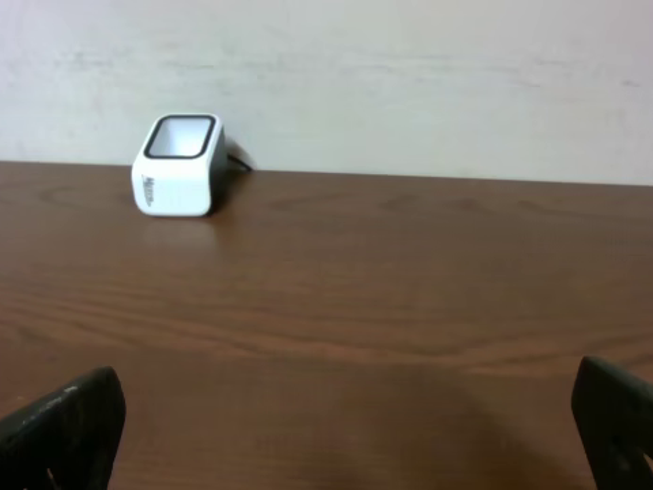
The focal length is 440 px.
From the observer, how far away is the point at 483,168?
58.1cm

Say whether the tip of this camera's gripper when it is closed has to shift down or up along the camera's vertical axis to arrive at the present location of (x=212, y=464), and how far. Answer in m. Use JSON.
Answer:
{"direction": "down", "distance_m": 0.091}

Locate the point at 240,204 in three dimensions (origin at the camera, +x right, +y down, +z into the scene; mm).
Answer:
(-104, -48, 535)

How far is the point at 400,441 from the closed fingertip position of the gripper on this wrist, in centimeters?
19.0

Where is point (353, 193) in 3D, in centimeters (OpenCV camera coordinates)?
(3.4, -6.4, 55.4)

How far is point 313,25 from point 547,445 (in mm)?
487

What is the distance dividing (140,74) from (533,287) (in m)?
0.539

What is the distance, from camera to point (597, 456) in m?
0.086

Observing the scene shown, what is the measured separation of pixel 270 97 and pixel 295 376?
392mm

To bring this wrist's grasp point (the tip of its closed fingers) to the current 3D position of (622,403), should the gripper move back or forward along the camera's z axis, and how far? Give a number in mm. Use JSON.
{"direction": "back", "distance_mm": 17}

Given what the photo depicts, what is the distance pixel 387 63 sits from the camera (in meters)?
0.532

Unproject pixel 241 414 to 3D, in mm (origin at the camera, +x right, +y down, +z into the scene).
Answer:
(-54, 108, 282)

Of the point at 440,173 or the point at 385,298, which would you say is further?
the point at 440,173

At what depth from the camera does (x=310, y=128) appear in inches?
23.14

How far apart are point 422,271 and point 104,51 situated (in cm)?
49.5

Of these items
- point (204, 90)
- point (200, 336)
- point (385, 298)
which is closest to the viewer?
point (200, 336)

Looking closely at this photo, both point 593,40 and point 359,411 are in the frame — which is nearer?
point 359,411

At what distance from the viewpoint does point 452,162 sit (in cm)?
58.4

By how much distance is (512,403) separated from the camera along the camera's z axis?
0.922ft

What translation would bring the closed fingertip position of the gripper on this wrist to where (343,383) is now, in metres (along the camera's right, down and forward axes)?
(0.009, 0.060, 0.206)

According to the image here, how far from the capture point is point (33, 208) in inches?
21.09

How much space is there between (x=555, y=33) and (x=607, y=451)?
1.762ft

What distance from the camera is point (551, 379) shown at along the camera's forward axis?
29.7 centimetres

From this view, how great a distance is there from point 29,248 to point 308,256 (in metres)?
0.288

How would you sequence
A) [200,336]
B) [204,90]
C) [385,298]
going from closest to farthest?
[200,336], [385,298], [204,90]

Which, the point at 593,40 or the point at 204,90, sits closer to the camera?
the point at 593,40

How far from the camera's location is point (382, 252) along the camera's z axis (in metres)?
0.439
